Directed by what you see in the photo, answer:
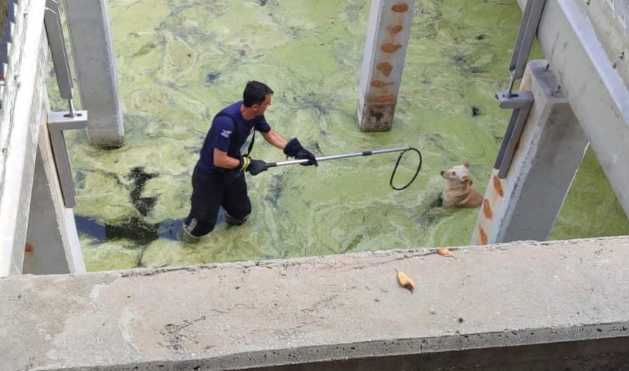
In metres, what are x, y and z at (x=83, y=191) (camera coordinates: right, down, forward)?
(-2.18, 0.06, 6.90)

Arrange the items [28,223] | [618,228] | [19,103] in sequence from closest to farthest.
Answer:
1. [19,103]
2. [28,223]
3. [618,228]

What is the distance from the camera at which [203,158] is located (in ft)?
19.3

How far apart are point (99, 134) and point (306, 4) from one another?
348cm

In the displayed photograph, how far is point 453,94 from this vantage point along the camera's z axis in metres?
8.35

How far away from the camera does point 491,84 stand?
335 inches

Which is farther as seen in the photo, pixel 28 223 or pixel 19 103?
pixel 28 223

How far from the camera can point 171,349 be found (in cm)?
222

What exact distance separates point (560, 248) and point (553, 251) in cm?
4

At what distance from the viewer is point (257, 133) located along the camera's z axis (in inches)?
298

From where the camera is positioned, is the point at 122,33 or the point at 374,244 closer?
the point at 374,244

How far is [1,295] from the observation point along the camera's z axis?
7.73 ft

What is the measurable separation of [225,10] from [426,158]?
3447mm

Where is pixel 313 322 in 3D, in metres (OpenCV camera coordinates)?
(0.00, 0.44, 2.33)

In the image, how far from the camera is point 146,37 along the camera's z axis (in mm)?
8682

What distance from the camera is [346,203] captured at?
692cm

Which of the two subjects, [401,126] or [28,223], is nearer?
[28,223]

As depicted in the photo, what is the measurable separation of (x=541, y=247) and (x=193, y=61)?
6.42 meters

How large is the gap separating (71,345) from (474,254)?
4.55 ft

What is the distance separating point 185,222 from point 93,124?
1.53m

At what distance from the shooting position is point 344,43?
29.1 ft

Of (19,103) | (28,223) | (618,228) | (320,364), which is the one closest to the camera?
(320,364)

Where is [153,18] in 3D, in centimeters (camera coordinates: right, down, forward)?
(-199, -206, 897)
